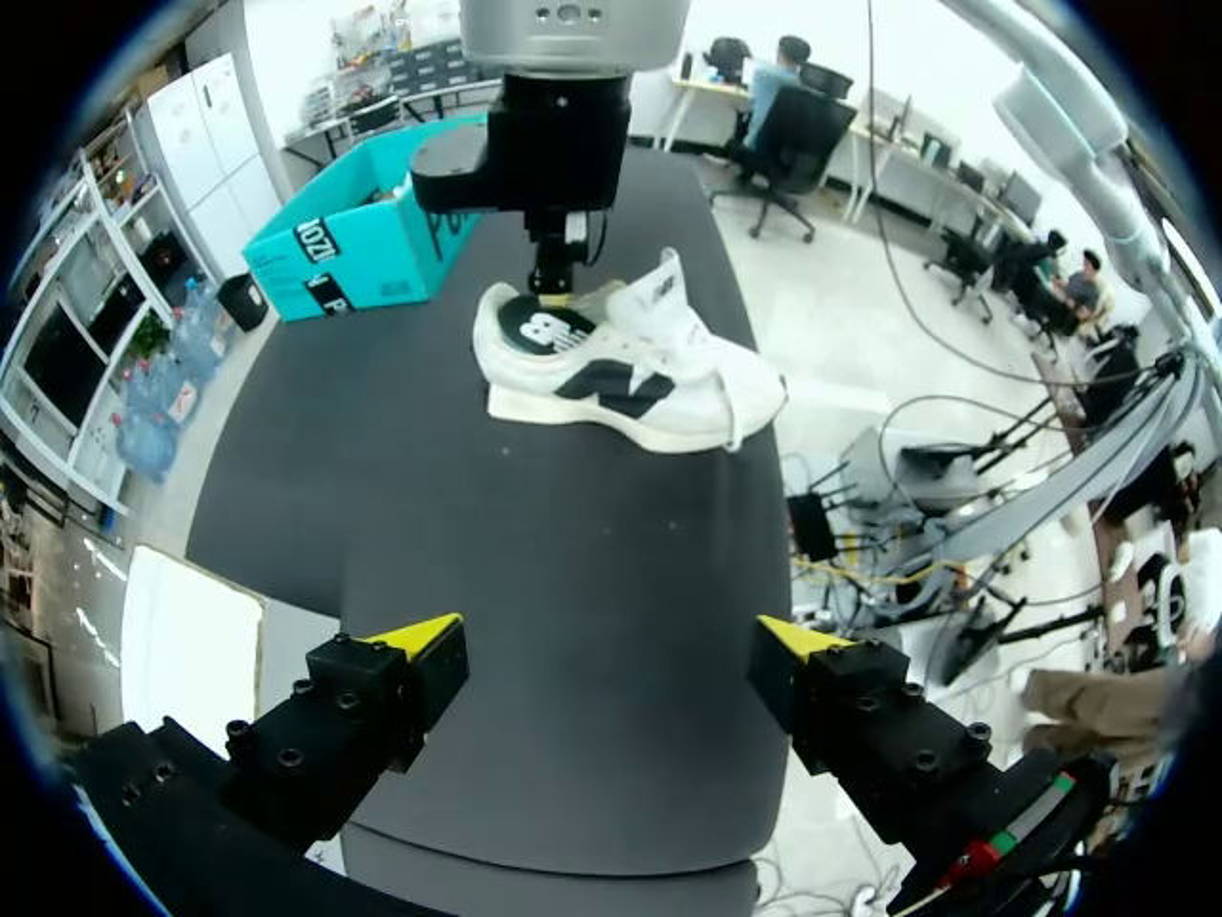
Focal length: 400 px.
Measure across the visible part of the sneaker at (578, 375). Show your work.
Physical span ~ 22.7 cm
Edge pixels: (489, 394), (730, 343)
Span in the image = sqrt((730 - 489)**2 + (394 - 343)**2) = 246 px
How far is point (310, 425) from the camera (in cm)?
36.9
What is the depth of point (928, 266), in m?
2.01
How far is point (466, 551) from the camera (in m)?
0.32
